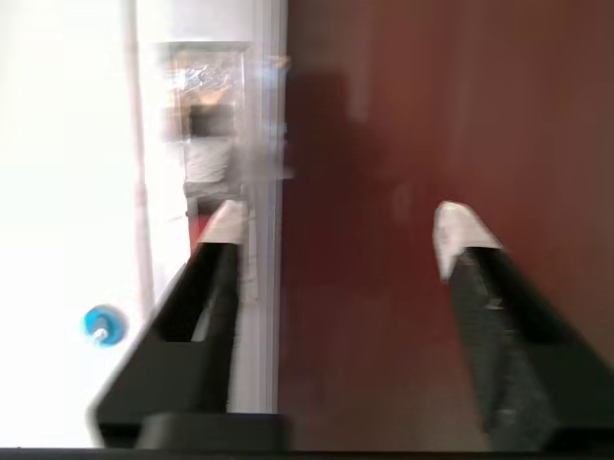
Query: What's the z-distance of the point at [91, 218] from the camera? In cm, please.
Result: 43.3 cm
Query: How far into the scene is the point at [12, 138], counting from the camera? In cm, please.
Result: 41.7 cm
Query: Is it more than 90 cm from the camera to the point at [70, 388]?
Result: no
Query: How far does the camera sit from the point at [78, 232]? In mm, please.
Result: 440 mm
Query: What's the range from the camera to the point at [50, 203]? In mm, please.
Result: 433 mm
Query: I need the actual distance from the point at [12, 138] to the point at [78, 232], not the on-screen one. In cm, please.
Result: 11.3 cm
